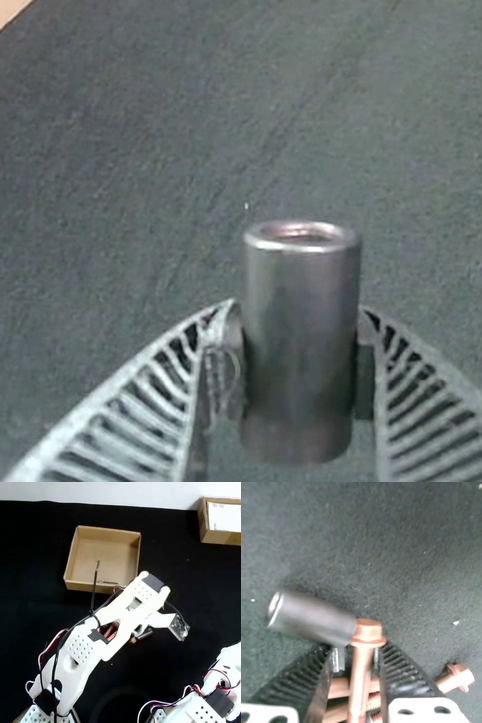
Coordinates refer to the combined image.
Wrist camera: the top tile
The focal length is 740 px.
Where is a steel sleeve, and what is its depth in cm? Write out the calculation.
Location: (301, 283)
Opposite edges: (285, 465), (309, 221)
Apparent size = √((309 - 285)² + (465 - 221)²) = 245 px
True size ≈ 4.0 cm
Depth = focal length · true size / apparent size = 740 · 4.0 / 245 = 12.1 cm
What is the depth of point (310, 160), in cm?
25.1
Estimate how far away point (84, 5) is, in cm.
36.0
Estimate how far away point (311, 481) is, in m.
0.189
